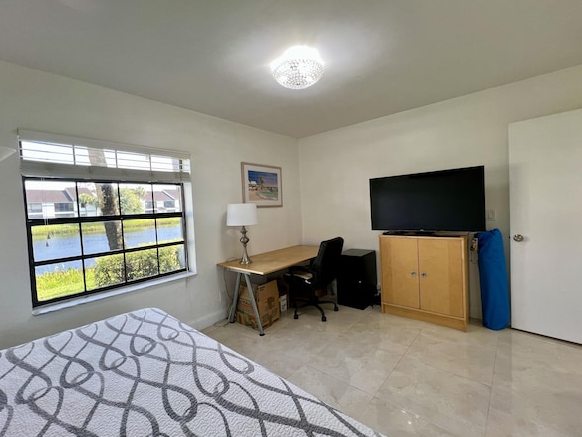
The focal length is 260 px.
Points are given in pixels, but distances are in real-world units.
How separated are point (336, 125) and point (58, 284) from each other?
3450 millimetres

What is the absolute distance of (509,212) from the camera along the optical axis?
263cm

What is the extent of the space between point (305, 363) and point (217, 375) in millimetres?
1303

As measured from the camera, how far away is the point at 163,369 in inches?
46.2

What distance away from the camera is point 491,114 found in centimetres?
267

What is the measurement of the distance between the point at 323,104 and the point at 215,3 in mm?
1610

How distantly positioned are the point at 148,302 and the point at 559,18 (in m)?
3.79

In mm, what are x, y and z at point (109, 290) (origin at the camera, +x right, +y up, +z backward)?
(-1656, -656, -2304)

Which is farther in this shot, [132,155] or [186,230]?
[186,230]

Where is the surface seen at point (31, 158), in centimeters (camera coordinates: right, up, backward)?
(-193, 45, -186)

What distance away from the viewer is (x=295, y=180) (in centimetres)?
416

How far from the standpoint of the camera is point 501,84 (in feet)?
8.44

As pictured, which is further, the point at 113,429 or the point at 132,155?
the point at 132,155

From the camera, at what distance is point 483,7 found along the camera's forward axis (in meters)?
1.52

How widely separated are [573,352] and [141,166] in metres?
4.13

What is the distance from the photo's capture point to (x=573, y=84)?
2.32 meters

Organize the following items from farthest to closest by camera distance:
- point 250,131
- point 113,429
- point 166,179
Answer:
point 250,131, point 166,179, point 113,429

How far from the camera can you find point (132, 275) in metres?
2.48

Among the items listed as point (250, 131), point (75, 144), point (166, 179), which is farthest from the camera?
point (250, 131)

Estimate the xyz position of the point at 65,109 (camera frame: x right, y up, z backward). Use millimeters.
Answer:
(-1797, 866, -2002)

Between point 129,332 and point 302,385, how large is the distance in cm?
126

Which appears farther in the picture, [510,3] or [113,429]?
[510,3]

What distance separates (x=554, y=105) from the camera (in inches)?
94.7
